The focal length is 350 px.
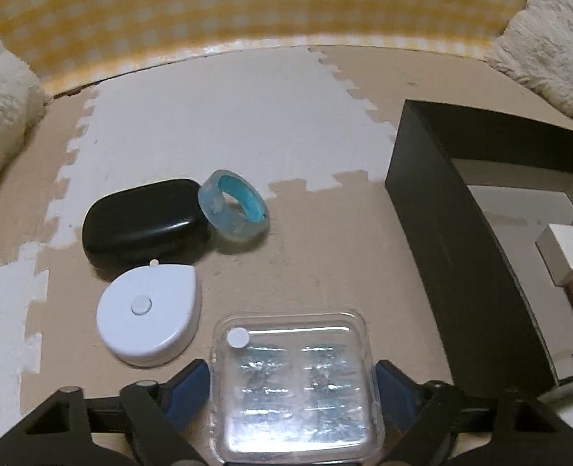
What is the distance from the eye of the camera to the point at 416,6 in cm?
41.3

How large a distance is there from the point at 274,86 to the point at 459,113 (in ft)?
0.683

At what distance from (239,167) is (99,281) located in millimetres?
127

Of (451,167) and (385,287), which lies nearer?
(451,167)

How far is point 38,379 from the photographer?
0.473 ft

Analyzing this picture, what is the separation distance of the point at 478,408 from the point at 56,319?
210 millimetres

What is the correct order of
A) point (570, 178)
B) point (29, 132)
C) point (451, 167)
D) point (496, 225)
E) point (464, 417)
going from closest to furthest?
point (464, 417) → point (451, 167) → point (496, 225) → point (570, 178) → point (29, 132)

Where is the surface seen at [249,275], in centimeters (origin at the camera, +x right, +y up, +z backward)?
(-2.1, -2.3, -19.1)

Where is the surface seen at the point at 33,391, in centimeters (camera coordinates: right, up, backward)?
(-13.9, -7.9, -13.9)

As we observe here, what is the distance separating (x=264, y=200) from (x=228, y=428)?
0.149m

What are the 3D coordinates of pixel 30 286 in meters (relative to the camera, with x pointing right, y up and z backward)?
(-0.167, -0.028, -0.184)

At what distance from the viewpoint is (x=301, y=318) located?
5.75 inches

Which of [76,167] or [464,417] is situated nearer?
[464,417]

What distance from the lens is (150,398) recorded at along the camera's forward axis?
8.4 centimetres

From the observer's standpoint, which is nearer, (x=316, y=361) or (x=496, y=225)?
(x=316, y=361)

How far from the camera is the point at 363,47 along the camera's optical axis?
0.453 meters

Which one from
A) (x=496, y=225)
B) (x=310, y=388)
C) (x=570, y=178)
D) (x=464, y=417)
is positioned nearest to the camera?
(x=464, y=417)

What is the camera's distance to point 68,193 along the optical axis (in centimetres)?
24.2

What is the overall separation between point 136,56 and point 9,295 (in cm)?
35.3

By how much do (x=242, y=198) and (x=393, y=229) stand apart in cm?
9.6

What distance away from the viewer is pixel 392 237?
8.35 inches

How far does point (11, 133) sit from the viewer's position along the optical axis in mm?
264

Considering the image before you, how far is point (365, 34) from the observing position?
1.484 ft
